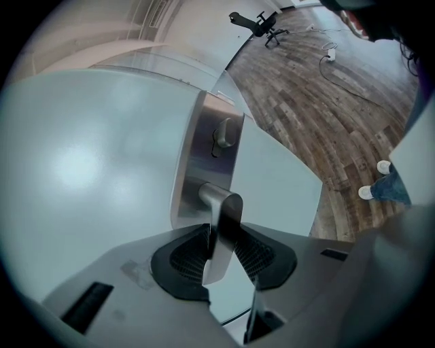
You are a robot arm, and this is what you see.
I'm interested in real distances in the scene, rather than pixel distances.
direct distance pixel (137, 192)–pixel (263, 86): 217.8 centimetres
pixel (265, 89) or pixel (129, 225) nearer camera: pixel (129, 225)
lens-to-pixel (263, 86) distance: 137.8 centimetres
